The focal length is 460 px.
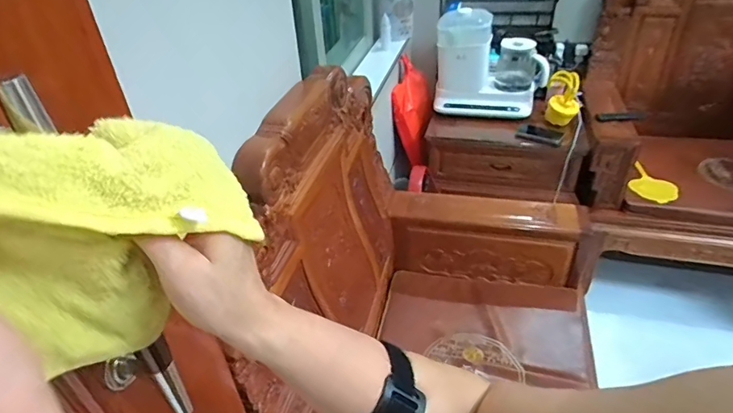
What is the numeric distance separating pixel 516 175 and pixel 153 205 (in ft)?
5.000

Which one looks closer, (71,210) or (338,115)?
(71,210)

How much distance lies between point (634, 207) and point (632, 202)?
0.060ft

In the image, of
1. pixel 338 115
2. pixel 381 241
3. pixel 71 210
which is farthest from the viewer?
pixel 381 241

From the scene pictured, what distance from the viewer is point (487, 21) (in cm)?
155.6

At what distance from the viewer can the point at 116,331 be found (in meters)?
0.279

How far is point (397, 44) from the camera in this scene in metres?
1.666

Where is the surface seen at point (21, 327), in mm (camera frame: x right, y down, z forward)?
(-187, 65, 238)

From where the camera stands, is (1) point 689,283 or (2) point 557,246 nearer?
(2) point 557,246

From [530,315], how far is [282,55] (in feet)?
2.759

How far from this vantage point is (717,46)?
1391mm

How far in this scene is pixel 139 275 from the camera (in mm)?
271

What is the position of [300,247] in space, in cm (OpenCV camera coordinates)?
(-11.5, 7.0, 78.9)

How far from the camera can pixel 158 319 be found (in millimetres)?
290

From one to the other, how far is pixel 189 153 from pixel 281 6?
58.9cm

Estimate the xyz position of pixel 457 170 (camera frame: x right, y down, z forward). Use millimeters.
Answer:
(326, -129, 1677)

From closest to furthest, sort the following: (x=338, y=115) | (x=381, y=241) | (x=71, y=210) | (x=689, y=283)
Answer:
1. (x=71, y=210)
2. (x=338, y=115)
3. (x=381, y=241)
4. (x=689, y=283)

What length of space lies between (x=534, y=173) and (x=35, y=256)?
1565 mm

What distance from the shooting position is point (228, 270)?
0.265m

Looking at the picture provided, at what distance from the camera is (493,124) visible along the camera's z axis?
1630 millimetres

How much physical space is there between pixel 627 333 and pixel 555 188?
57.1 centimetres

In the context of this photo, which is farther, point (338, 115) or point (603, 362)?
point (603, 362)

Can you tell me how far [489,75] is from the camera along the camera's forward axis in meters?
1.662
